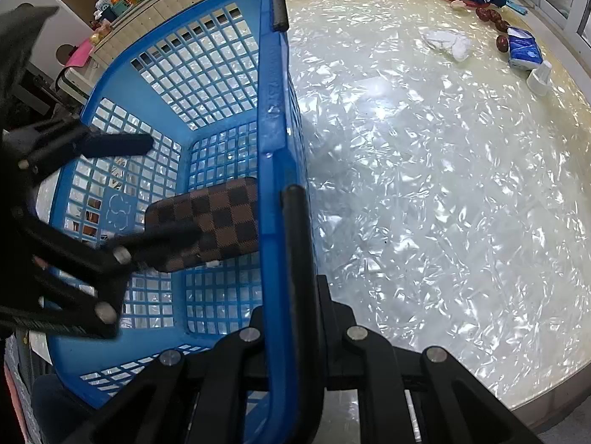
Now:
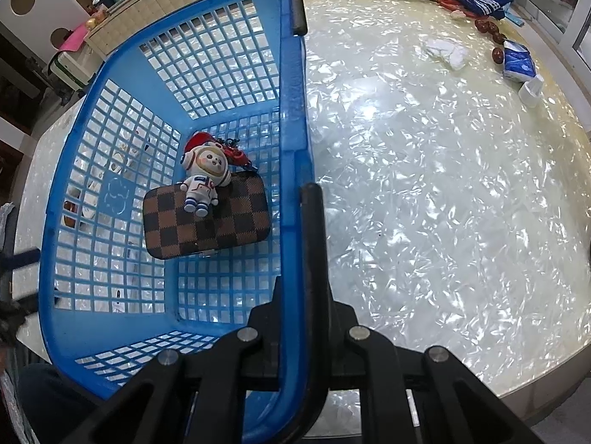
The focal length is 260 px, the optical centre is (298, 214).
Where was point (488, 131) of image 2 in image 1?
[497, 124]
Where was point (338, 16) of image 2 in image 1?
[335, 15]
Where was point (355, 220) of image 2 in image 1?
[359, 227]
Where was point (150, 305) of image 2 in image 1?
[157, 320]
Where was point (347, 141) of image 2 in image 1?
[349, 144]
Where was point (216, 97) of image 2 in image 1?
[213, 106]
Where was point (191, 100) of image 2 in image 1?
[188, 111]
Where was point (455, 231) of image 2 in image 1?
[467, 235]
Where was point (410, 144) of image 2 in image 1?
[416, 143]
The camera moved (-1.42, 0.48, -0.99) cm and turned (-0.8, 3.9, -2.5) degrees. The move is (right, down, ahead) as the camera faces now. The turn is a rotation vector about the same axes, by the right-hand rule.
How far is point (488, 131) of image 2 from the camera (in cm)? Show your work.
Same point in image 1: (497, 124)
Lens distortion: too large to triangulate
Estimated depth: about 21.7 cm
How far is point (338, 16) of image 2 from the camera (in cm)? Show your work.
Same point in image 1: (335, 15)
Lens distortion: too large to triangulate
Estimated depth: about 33.3 cm
